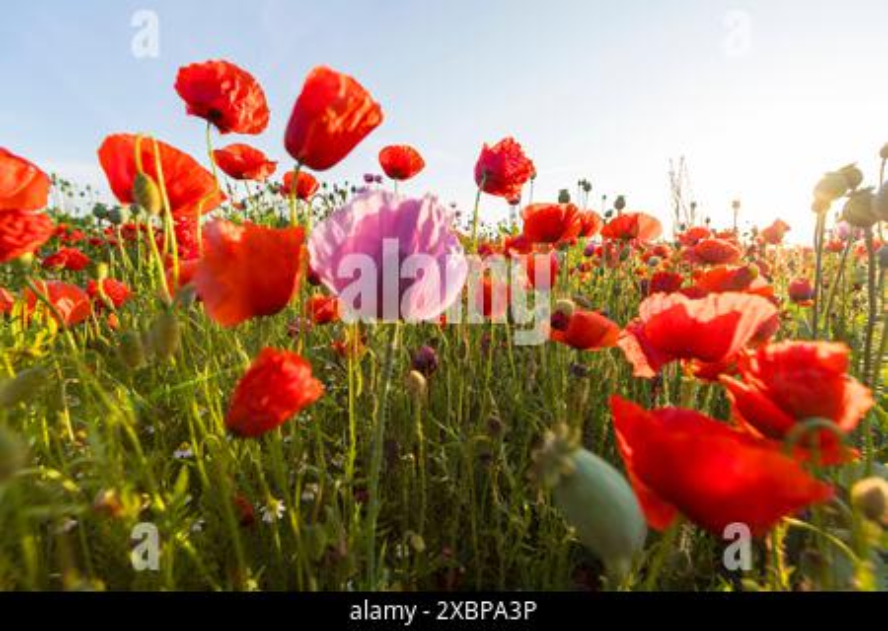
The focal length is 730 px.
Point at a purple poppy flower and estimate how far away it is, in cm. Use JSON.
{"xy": [389, 257], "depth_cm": 36.4}
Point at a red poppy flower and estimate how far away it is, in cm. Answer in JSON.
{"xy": [709, 472], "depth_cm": 26.2}
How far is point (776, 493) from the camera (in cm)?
25.8
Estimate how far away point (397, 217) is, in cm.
36.6
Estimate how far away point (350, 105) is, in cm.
44.2
